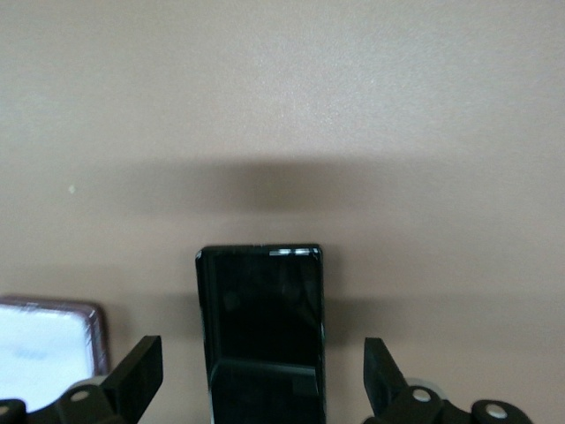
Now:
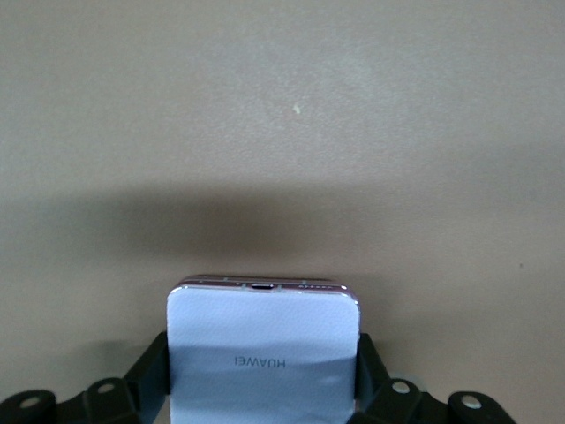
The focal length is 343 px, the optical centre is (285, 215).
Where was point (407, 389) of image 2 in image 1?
on the gripper
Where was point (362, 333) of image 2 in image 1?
on the gripper
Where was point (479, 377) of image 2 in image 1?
[201, 380]
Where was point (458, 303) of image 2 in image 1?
[182, 328]
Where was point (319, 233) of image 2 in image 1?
[86, 269]
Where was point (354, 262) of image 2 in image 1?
[110, 291]
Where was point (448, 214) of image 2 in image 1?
[170, 269]
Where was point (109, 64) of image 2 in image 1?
out of view
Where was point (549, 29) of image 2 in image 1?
[232, 153]
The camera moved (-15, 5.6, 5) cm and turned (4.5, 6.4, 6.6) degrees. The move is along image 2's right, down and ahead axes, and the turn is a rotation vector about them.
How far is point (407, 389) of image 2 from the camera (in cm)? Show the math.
Match in image 1: it moves with the camera, so can't triangulate
Depth ≈ 10.5 cm
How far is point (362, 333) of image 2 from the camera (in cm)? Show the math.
Match in image 1: it moves with the camera, so can't triangulate
Depth ≈ 14.6 cm
